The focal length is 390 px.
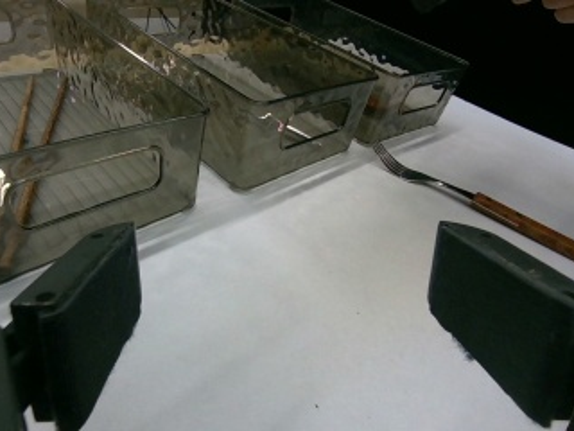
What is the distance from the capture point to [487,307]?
0.08 metres

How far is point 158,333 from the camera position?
0.647 feet

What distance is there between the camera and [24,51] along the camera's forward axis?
0.36 metres

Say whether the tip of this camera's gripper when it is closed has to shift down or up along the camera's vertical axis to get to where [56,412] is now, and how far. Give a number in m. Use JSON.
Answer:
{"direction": "down", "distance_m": 0.026}

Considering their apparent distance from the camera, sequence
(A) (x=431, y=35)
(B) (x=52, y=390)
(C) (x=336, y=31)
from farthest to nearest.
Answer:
1. (A) (x=431, y=35)
2. (C) (x=336, y=31)
3. (B) (x=52, y=390)

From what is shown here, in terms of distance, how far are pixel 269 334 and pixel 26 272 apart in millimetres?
138

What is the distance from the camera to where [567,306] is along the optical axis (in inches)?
2.60

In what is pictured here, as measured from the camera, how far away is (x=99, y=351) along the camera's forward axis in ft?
0.24

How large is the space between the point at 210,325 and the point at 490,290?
15.8 centimetres

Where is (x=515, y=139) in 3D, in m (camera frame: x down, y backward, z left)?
(-0.099, -0.528, -0.295)

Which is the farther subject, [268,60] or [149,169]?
[268,60]

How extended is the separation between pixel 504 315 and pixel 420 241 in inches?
9.50

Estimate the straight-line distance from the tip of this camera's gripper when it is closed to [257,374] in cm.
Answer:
10.8

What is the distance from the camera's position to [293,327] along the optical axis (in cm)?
22.1

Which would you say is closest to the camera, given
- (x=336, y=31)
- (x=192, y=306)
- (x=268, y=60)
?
(x=192, y=306)

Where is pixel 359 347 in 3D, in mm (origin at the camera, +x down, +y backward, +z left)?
(74, -221, -40)

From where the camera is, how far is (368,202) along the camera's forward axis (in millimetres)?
337

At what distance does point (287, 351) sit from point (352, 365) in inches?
1.40

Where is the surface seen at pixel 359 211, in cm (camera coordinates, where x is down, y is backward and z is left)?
(-0.4, -32.3, -5.8)

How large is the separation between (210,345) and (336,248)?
0.392 ft

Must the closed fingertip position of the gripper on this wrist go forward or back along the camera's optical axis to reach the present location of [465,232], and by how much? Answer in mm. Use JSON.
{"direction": "back", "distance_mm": 23}

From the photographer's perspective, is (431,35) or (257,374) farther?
(431,35)

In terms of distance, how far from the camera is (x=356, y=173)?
1.213 ft

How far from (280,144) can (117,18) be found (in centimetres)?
19.1

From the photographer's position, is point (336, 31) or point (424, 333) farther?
point (336, 31)

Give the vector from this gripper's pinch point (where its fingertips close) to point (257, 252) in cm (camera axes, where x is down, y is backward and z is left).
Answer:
(1.7, -14.6, 2.0)

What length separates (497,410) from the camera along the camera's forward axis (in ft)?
0.70
